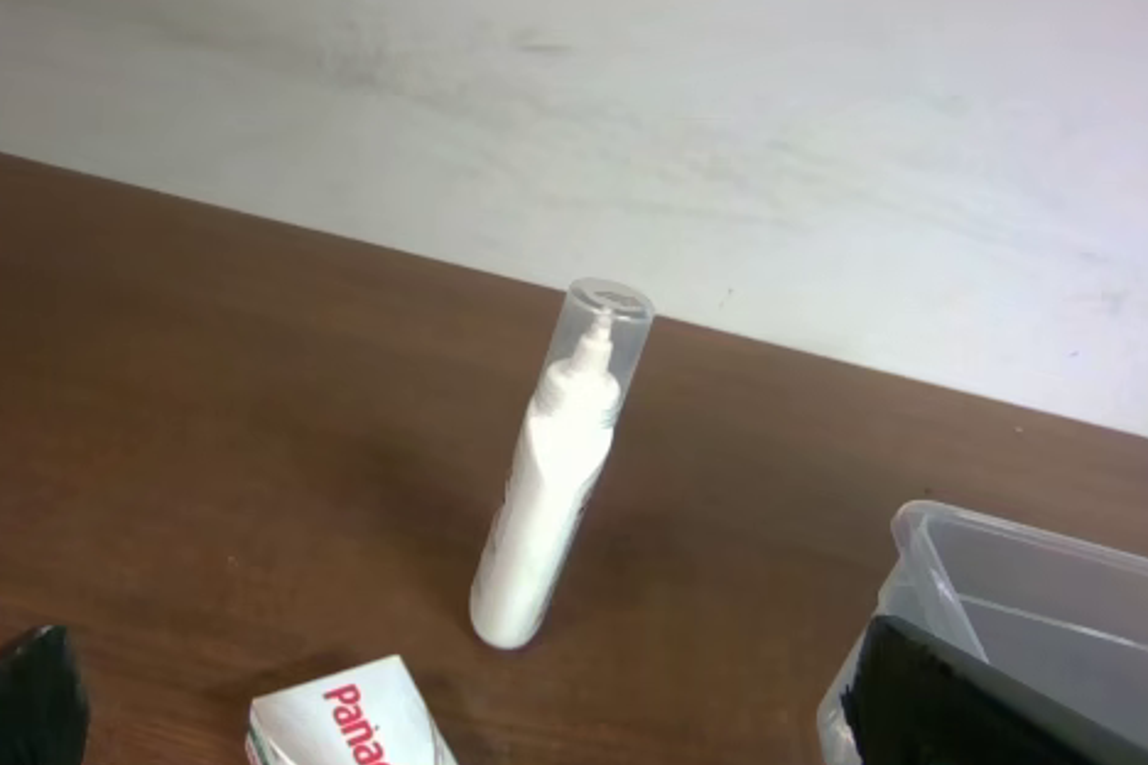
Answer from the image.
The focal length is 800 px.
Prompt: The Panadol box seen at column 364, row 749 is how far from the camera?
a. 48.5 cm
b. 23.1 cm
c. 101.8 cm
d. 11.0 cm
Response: b

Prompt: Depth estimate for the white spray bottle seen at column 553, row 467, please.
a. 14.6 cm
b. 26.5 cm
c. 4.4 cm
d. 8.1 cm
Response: b

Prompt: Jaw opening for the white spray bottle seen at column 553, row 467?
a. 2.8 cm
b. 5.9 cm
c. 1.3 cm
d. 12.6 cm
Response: a

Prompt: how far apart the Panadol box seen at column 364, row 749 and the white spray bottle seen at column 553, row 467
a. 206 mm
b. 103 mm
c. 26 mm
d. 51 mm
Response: b

